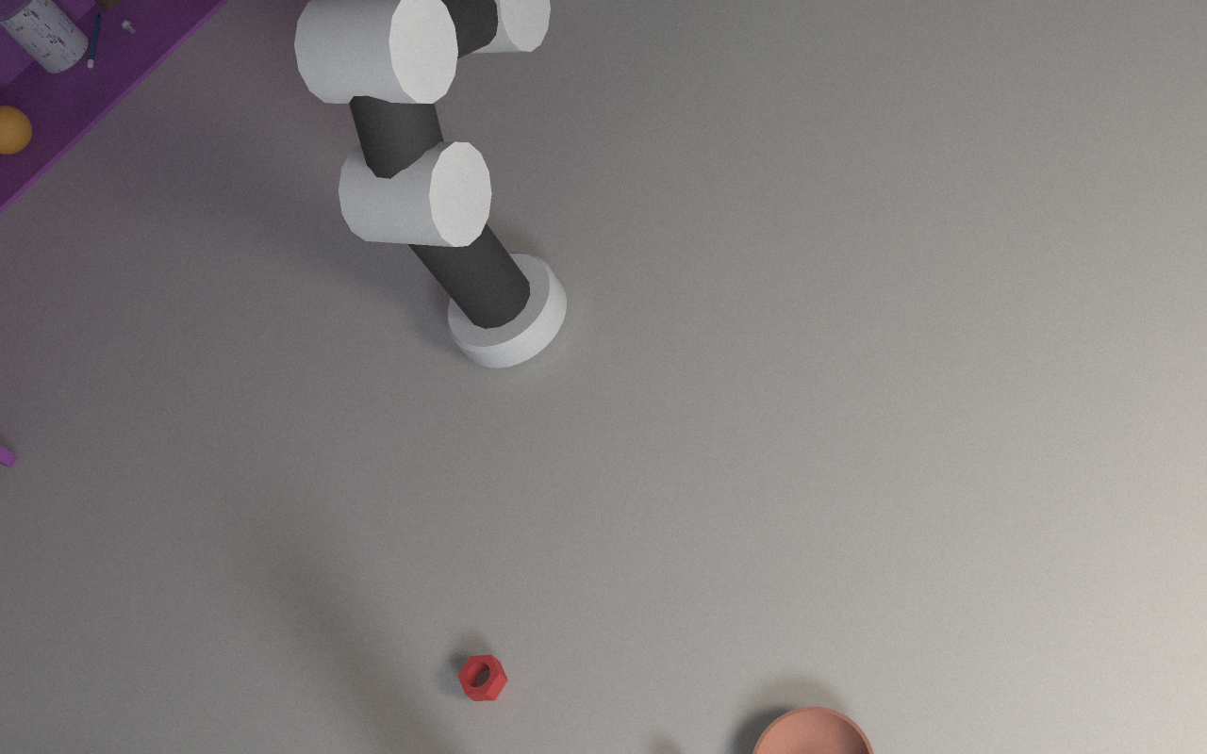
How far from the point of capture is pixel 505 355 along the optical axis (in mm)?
1167

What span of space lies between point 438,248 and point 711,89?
1.218ft

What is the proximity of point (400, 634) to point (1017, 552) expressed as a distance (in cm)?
50.8

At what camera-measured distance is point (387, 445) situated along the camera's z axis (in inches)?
46.93

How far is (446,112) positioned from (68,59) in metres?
0.680

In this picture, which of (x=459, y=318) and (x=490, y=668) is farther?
(x=459, y=318)

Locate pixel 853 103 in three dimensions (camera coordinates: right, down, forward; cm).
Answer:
(23.8, -26.0, 119.7)

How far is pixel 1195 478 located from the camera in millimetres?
890

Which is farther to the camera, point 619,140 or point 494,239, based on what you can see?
point 619,140

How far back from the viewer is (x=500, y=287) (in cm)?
113.6

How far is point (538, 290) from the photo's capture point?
1174 millimetres

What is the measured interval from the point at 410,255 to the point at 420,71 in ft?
1.187

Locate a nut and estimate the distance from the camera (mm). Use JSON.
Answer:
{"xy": [473, 673], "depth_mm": 1018}

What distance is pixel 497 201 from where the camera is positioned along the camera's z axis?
1.312m

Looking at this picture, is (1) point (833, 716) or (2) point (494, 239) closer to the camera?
(1) point (833, 716)

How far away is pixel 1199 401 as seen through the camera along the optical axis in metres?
0.918

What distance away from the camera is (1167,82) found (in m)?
1.075

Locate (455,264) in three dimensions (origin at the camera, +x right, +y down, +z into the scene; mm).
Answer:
(-128, -98, 1094)
